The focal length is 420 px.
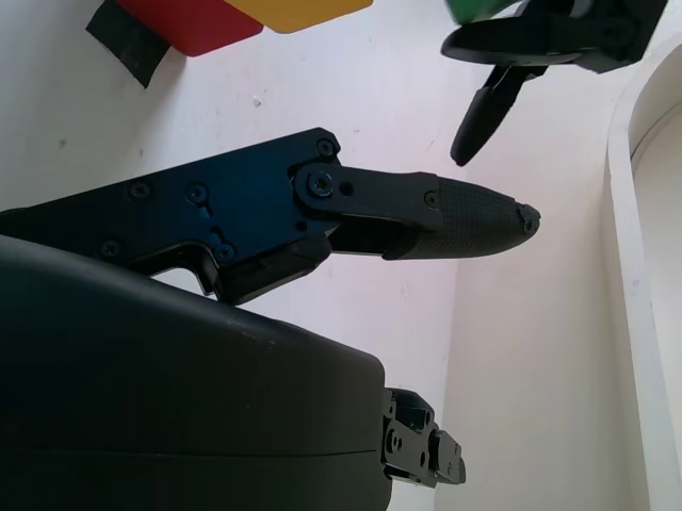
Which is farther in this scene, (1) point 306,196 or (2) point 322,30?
(2) point 322,30

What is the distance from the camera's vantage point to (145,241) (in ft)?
0.25

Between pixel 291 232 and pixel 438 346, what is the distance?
408 millimetres

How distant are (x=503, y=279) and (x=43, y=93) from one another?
0.67 metres

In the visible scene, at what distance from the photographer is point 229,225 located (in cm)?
8.1

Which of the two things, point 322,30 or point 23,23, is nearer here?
point 23,23

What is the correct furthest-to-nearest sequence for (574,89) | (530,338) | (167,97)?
(574,89), (530,338), (167,97)

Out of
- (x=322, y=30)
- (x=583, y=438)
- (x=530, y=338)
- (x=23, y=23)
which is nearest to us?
(x=23, y=23)

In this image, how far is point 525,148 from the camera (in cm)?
81.7

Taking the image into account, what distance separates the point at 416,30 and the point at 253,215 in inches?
18.83

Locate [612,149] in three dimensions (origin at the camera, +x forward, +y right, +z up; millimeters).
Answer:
(616, 390, 159)

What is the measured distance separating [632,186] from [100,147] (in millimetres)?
642

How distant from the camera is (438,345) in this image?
1.522ft

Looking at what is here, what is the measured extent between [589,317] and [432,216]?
2.024 ft

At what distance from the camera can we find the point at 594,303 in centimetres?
61.3

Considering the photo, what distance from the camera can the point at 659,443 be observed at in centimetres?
41.9

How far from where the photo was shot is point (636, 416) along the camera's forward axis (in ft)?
1.46

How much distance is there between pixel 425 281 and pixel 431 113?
0.690ft

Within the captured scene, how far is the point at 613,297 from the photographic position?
1.888 ft

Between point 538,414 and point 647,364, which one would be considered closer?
point 647,364

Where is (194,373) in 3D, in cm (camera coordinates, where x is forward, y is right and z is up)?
(6.2, -2.3, -1.7)

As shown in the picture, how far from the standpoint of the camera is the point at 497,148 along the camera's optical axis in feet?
2.78

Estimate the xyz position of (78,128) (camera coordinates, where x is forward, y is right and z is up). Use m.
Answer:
(0.148, -0.097, 0.046)
